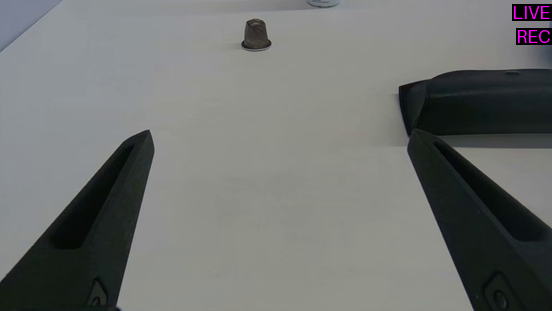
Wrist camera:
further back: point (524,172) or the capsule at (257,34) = capsule at (257,34)
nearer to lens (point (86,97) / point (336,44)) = point (86,97)
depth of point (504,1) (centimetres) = 49.6
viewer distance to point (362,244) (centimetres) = 20.3
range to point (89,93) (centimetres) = 33.3
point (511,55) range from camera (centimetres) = 37.5
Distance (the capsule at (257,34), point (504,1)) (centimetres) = 37.4
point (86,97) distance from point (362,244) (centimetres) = 29.2
